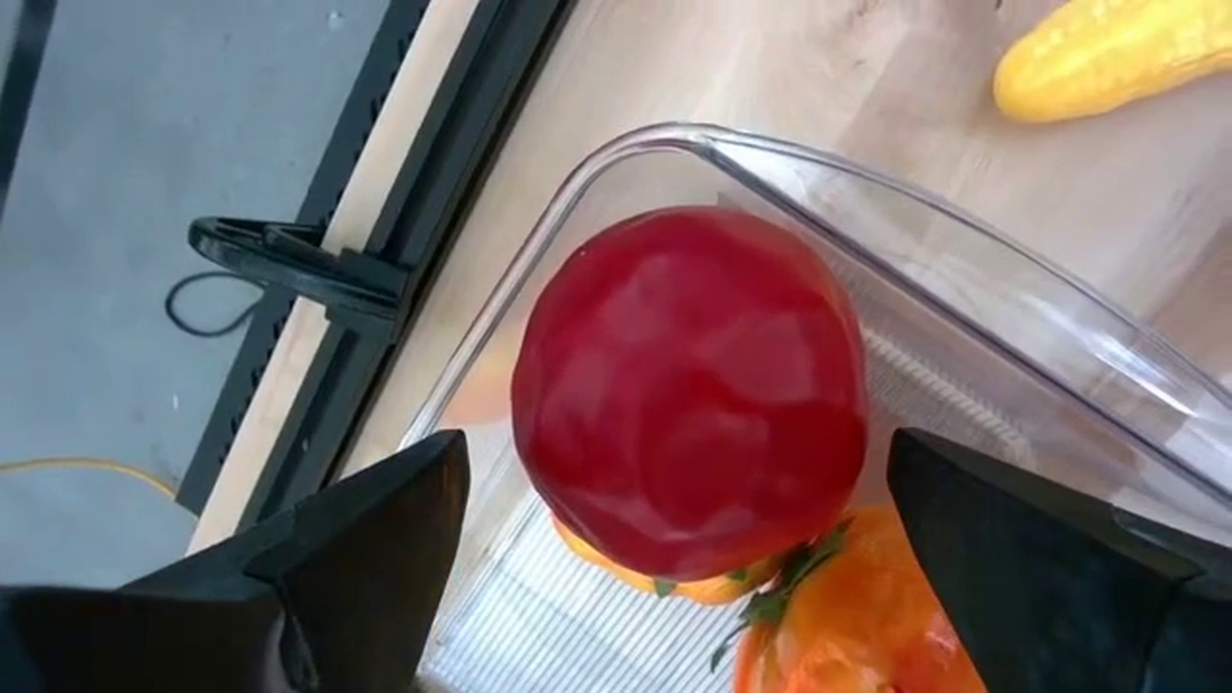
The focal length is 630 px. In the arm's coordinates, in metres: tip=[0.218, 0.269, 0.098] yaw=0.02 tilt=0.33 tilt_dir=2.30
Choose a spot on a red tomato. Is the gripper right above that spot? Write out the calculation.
Red tomato: at (695, 395)
Going straight down, the gripper lands at: (680, 462)
Error right in the image ≈ 0.003 m
Error up in the image ≈ 0.014 m
Image right, in the arm's axes = (cos(yaw), sin(yaw)) = (cos(0.02), sin(0.02)) = (1.000, 0.020)
Image up, in the arm's axes = (-sin(yaw), cos(yaw)) = (-0.020, 1.000)
Move = error right × image right + error up × image up = 0.003 × (1.000, 0.020) + 0.014 × (-0.020, 1.000) = (0.003, 0.014) m
Goal = tip + move = (0.218, 0.269) + (0.003, 0.014) = (0.221, 0.283) m
Length of the move = √(0.003² + 0.014²) = 0.014 m
Lined up (within 0.02 m)? 0.014 < 0.02, so yes
